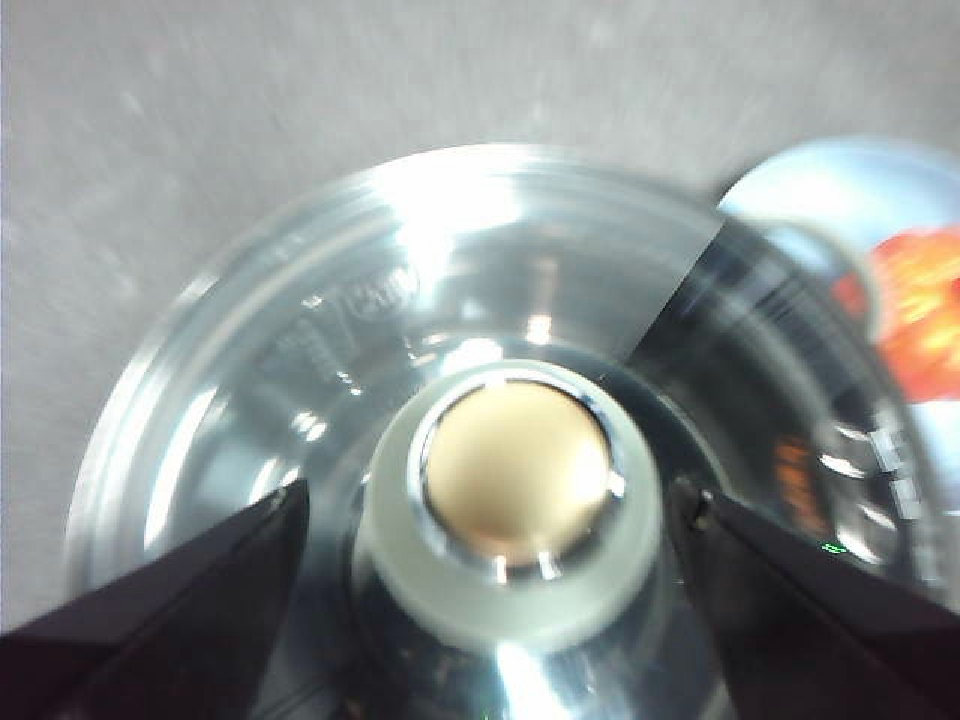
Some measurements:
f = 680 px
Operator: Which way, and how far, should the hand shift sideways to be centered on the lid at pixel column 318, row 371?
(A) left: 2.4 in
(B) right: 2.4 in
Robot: A
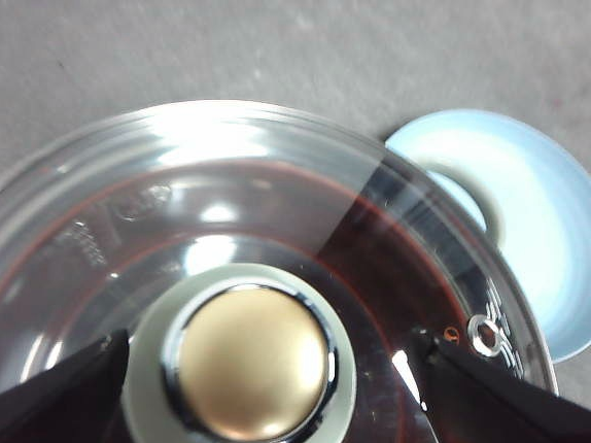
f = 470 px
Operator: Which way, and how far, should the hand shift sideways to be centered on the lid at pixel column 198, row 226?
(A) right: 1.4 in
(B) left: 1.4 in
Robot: B
